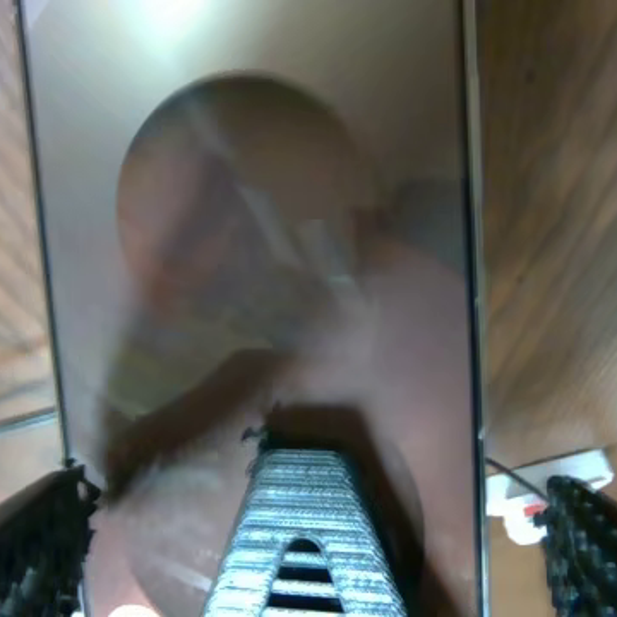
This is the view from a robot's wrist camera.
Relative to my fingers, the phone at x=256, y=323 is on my left.
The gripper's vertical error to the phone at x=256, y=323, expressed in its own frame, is 2.9 cm up.
